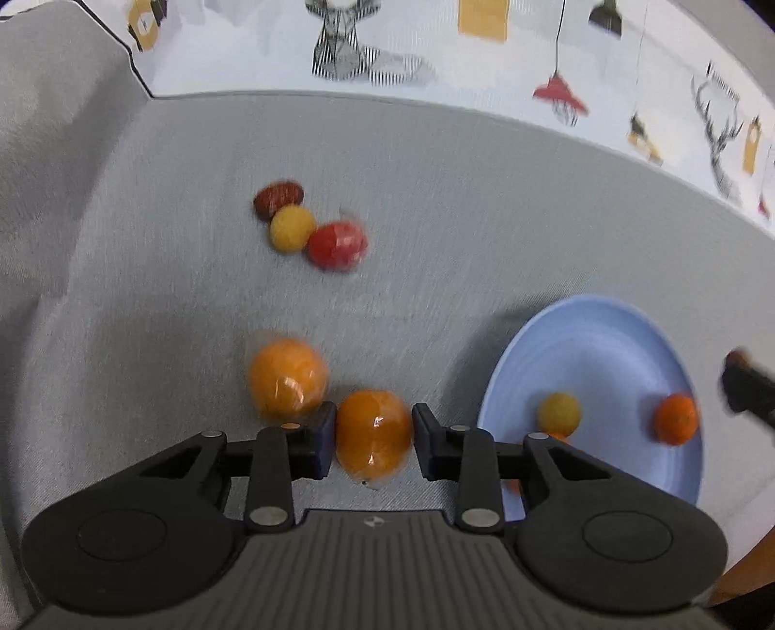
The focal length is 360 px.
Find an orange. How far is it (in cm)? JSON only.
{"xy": [372, 418], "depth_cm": 13.3}
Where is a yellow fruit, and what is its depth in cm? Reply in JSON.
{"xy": [291, 226], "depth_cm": 19.4}
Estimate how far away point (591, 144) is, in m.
0.307
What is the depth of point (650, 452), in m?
0.189
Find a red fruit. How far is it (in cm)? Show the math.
Pixel: (337, 245)
Edges: (307, 245), (367, 245)
Span in pixels = 367 - 307 = 60 px
Physical span: about 3.4 cm
Distance = focal length * physical span / span in pixels = 360 * 3.4 / 60 = 20.4 cm
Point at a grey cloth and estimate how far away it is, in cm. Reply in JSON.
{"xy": [141, 270], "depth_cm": 19.0}
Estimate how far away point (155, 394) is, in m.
0.167
